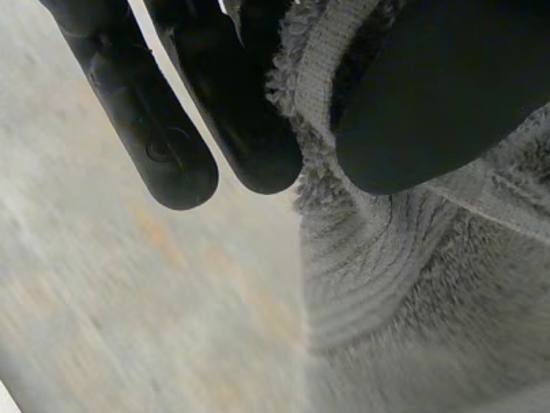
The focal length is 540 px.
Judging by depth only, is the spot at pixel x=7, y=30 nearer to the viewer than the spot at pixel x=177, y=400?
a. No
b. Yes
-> a
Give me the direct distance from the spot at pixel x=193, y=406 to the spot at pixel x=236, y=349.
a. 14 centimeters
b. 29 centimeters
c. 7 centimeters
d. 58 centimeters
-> c
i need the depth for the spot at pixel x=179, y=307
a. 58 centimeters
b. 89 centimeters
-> a
